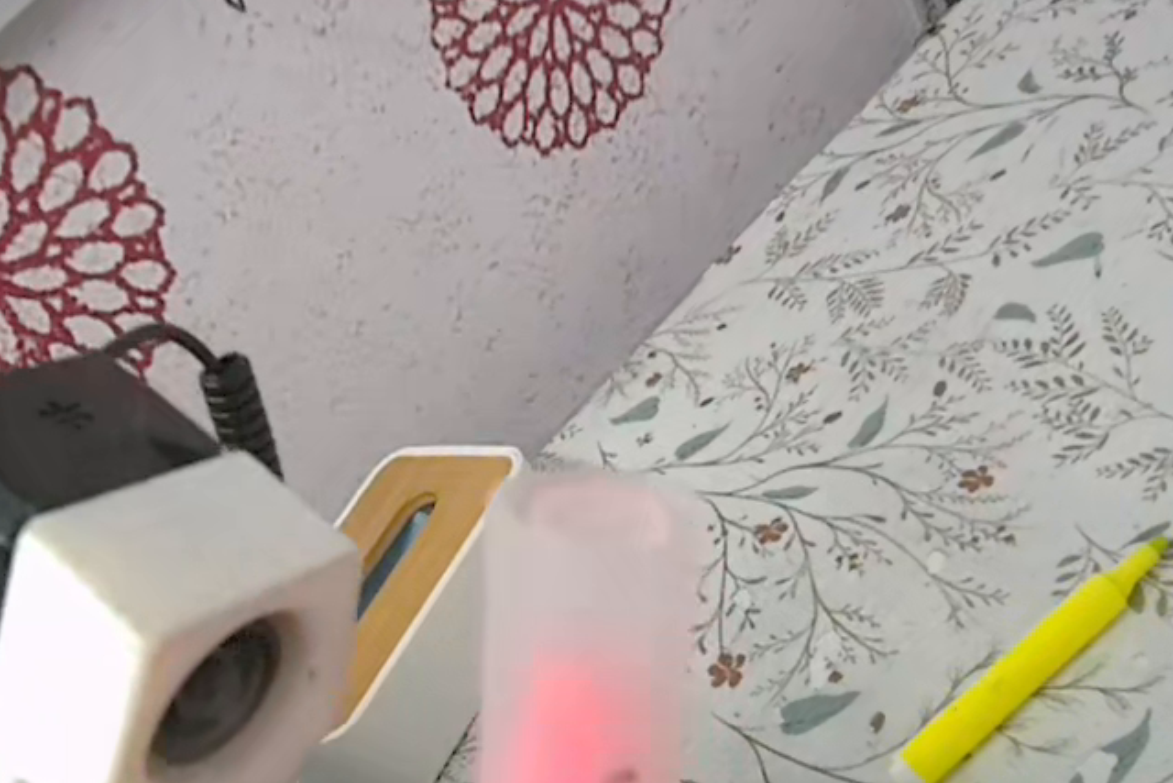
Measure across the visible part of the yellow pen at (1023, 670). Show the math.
True size ≈ 11.8 cm
Opposite edges: (913, 773), (1162, 540)
Size in pixels = √((1162 − 913)² + (773 − 540)²) = 341 px
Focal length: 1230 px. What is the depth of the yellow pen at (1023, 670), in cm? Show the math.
Distance from the camera = focal length × true size / size in pixels = 1230 × 11.8 / 341 = 42.6 cm
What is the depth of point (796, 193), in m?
0.742
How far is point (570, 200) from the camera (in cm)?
78.5
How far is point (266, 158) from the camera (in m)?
0.698
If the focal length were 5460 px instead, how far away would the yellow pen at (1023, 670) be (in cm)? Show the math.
Distance from the camera = focal length × true size / size in pixels = 5460 × 11.8 / 341 = 188.9 cm
